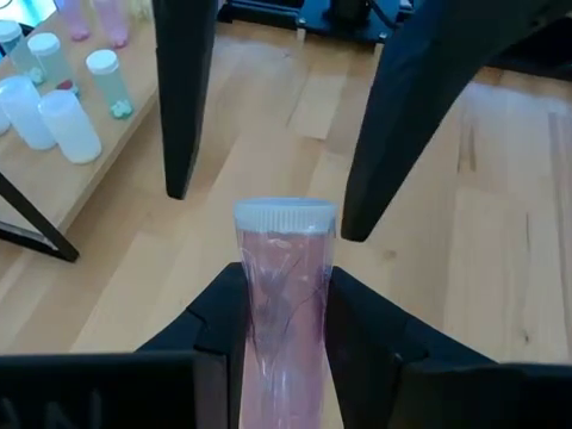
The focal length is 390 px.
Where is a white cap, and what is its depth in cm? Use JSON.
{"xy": [101, 61], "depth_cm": 33.8}
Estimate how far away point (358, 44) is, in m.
0.52
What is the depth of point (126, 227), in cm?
37.2
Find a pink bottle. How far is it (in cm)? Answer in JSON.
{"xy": [284, 225], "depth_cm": 9.3}
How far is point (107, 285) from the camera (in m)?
0.34
